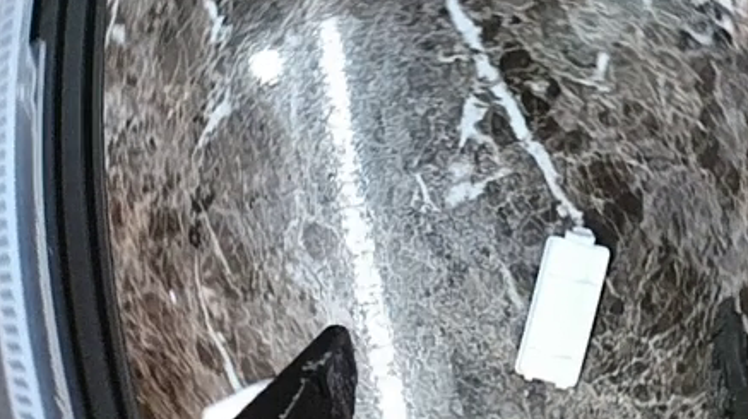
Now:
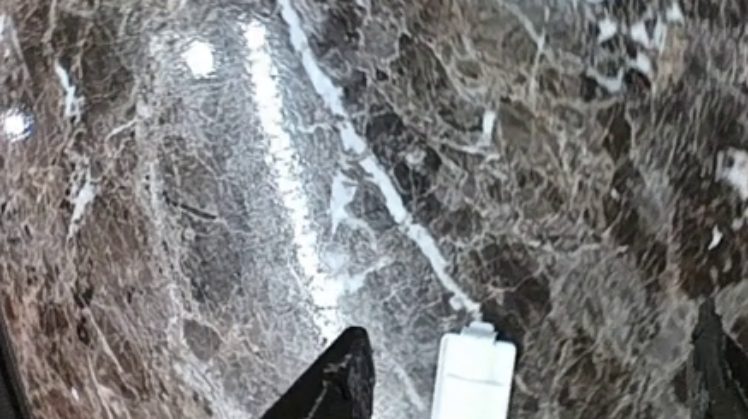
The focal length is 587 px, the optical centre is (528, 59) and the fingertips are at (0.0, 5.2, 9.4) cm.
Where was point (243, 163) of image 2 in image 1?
[385, 85]
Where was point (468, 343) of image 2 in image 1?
[570, 246]
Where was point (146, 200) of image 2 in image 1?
[284, 115]
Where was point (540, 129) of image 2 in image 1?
[643, 69]
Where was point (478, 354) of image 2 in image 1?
[577, 257]
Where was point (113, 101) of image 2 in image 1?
[262, 30]
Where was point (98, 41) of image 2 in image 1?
out of view
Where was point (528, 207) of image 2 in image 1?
[630, 132]
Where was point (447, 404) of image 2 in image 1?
[543, 302]
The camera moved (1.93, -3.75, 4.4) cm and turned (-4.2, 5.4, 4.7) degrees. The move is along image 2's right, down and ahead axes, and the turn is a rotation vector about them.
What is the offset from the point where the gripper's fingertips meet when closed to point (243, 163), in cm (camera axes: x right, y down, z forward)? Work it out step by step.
Match in image 1: (385, 85)
Lens distortion: too large to triangulate
Depth ~ 18.8 cm
Right of the camera ~ -10.0 cm
Down from the camera ~ 3.6 cm
From the fingertips = (right, down, depth) - fingertips = (-10.0, 3.6, 18.8) - (0.0, 5.2, 9.4) = (-10.0, -1.6, 9.4) cm
Between the fingers? no
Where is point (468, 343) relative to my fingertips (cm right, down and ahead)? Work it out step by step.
Match in image 1: (570, 246)
Lens distortion: too large to triangulate
Depth ~ 16.9 cm
Right of the camera ~ -1.9 cm
Down from the camera ~ 8.9 cm
From the fingertips = (right, down, depth) - fingertips = (-1.9, 8.9, 16.9) - (0.0, 5.2, 9.4) = (-1.9, 3.7, 7.5) cm
Between the fingers? no
